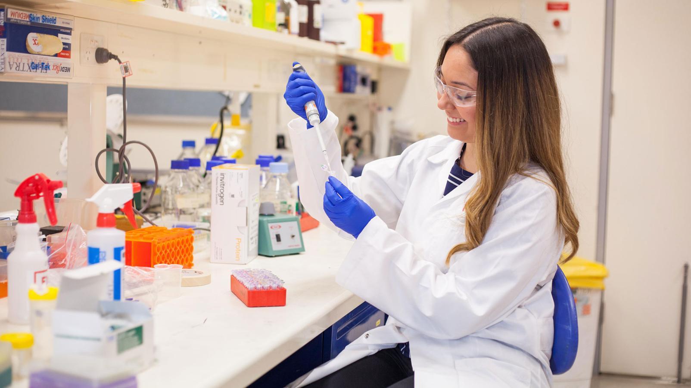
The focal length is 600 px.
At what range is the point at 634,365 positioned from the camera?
328 centimetres

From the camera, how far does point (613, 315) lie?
329 cm

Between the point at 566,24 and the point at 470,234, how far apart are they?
7.62 ft

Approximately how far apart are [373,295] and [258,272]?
32 centimetres

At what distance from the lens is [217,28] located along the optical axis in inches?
73.0

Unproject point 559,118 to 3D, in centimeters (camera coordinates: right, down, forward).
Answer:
(53, -19, 149)

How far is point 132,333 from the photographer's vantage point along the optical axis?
0.95 metres

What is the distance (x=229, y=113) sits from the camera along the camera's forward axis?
10.5 feet

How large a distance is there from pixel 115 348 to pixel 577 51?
3001 millimetres

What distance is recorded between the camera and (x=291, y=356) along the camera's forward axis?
1600 millimetres

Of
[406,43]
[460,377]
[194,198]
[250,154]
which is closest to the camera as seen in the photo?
[460,377]

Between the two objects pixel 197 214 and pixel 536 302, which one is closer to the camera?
pixel 536 302

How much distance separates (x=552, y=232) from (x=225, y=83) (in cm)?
146

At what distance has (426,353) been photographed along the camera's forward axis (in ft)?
4.51

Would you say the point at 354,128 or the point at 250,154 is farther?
the point at 354,128

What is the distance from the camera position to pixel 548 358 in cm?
147

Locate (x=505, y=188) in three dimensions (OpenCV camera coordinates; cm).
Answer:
(37, -1, 140)

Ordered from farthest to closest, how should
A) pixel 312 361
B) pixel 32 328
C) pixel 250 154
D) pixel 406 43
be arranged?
1. pixel 406 43
2. pixel 250 154
3. pixel 312 361
4. pixel 32 328

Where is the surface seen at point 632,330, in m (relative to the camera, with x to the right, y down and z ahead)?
(1.56, 0.74, 3.27)

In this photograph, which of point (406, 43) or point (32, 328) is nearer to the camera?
point (32, 328)

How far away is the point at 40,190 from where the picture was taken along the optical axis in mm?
1194

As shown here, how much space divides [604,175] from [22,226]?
9.64 feet

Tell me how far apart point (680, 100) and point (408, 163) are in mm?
2057
